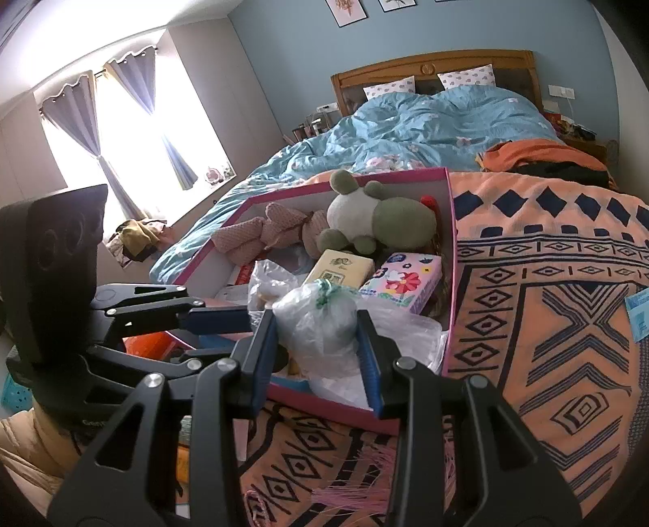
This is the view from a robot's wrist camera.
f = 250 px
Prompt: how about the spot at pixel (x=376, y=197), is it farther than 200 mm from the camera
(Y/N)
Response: Y

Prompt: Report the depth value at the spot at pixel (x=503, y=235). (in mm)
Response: 254 mm

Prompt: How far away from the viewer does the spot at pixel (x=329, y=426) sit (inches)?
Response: 6.7 in

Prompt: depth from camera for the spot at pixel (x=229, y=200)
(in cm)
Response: 117.0 cm

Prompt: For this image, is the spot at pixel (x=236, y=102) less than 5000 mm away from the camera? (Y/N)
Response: Y

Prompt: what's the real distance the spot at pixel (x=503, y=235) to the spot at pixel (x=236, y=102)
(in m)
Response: 2.738 m

